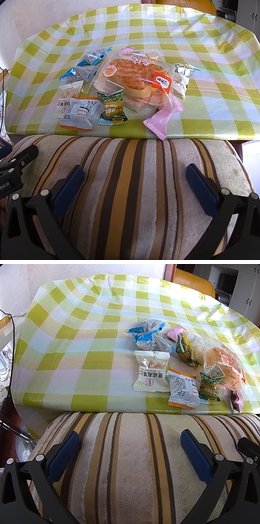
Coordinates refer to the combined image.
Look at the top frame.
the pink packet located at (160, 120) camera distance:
15.7 centimetres
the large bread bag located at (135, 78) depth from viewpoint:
14.8 centimetres
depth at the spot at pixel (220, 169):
9.9 centimetres
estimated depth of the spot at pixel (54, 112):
22.3 centimetres
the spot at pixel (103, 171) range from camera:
10.9 centimetres
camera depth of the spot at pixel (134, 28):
40.5 centimetres
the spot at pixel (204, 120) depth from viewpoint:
17.8 centimetres
